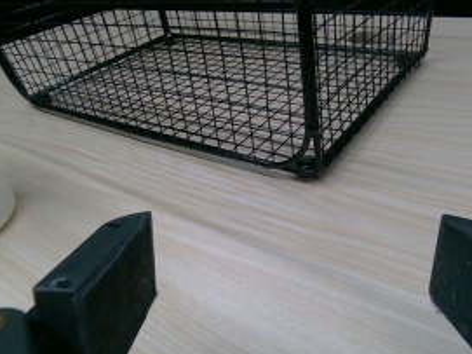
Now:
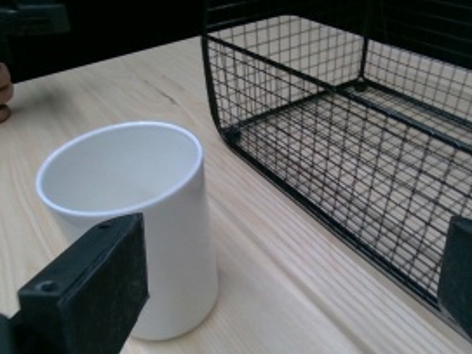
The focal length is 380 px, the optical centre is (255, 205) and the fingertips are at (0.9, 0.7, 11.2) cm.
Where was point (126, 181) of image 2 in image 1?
out of view
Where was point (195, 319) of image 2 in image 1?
out of view
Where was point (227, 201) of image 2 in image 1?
[34, 145]
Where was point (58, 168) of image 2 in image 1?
out of view
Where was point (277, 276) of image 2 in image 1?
[81, 180]
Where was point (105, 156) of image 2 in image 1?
out of view
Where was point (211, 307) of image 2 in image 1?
[8, 219]
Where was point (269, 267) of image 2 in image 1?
[72, 177]
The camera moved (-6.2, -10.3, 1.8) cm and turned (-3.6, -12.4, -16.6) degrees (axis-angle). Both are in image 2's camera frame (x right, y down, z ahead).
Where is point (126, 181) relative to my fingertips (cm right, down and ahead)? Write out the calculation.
Same point in image 1: out of view, so can't triangulate
Depth ≈ 21.1 cm
Right of the camera = (x - centre x) × depth / focal length = (126 - 255) × 21.1 / 380 = -7.2 cm
Down from the camera = (y - centre y) × depth / focal length = (181 - 205) × 21.1 / 380 = -1.3 cm
Offset = (right, down, depth) - fingertips = (-7.2, -1.3, 21.1) - (0.9, 0.7, 11.2) = (-8.1, -2.0, 9.9) cm
Between the fingers? no
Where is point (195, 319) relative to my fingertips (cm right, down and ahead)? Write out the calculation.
Same point in image 1: out of view, so can't triangulate
Depth ≈ 21.2 cm
Right of the camera = (x - centre x) × depth / focal length = (195 - 255) × 21.2 / 380 = -3.3 cm
Down from the camera = (y - centre y) × depth / focal length = (319 - 205) × 21.2 / 380 = 6.4 cm
Offset = (right, down, depth) - fingertips = (-3.3, 6.4, 21.2) - (0.9, 0.7, 11.2) = (-4.2, 5.7, 10.0) cm
Between the fingers? no
